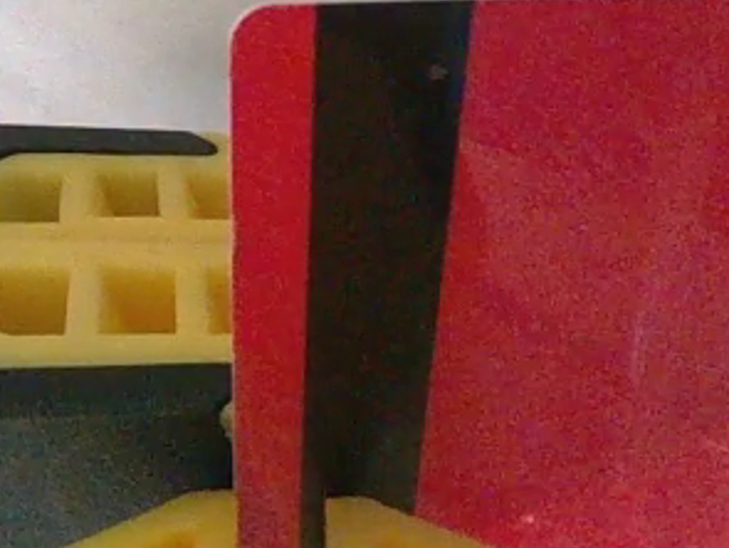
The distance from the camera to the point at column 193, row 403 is 0.086 m.
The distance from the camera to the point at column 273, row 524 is 0.090 m.
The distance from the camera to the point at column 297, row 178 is 0.076 m.
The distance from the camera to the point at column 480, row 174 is 0.078 m.
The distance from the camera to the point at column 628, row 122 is 0.078 m.
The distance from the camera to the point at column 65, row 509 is 0.090 m.
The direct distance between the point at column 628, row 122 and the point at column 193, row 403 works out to 0.044 m.
